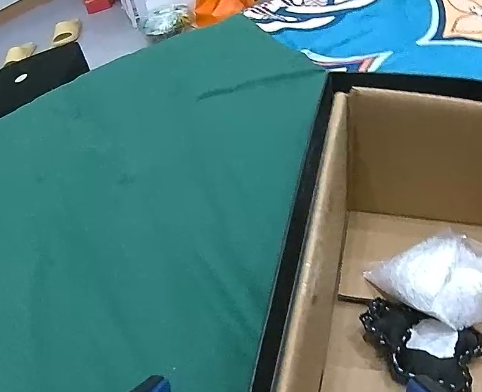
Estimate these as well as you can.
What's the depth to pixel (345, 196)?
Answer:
Somewhere near 24.8 cm.
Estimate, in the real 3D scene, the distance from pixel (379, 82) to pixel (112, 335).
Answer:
About 28.8 cm.
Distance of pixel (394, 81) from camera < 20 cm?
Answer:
no
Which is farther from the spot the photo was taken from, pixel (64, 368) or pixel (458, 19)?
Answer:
Looks like pixel (458, 19).
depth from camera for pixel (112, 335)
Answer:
I'd estimate 28.0 cm.
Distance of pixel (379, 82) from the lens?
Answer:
Pixel (379, 82) sits about 36.6 cm away.
